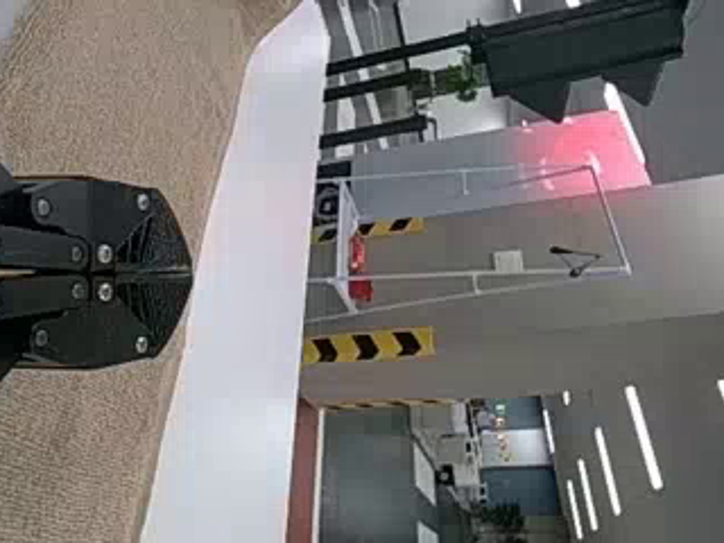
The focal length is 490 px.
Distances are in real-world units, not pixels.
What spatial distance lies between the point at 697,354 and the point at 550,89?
134.0 cm

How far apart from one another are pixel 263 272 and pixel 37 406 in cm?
27.6

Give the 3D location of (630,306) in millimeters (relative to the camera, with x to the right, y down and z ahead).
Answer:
(1078, 141, 1980)

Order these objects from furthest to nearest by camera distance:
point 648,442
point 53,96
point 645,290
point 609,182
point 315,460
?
1. point 648,442
2. point 315,460
3. point 609,182
4. point 645,290
5. point 53,96

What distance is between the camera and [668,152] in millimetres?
4405

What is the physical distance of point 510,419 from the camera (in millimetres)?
12749

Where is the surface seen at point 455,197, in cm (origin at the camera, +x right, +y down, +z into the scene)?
(46.9, -36.9, 247.0)

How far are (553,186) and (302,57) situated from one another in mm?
1984

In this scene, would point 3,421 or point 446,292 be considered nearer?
point 3,421

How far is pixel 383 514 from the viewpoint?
4.41 metres

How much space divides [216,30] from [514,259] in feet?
6.53

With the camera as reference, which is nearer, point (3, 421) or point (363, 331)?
point (3, 421)

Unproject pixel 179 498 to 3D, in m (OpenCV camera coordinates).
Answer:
(-0.115, 0.144, 0.308)

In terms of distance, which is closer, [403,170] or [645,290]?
[645,290]

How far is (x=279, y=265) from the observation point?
0.51 metres

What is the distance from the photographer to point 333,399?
108.13 inches

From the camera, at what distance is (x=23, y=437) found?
0.19m

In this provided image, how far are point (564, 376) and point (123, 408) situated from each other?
8.161ft

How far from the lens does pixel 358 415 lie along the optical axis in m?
4.01

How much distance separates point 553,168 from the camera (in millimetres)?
2315

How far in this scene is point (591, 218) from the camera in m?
2.21

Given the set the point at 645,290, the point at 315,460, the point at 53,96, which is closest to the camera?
the point at 53,96

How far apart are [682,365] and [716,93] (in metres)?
2.42
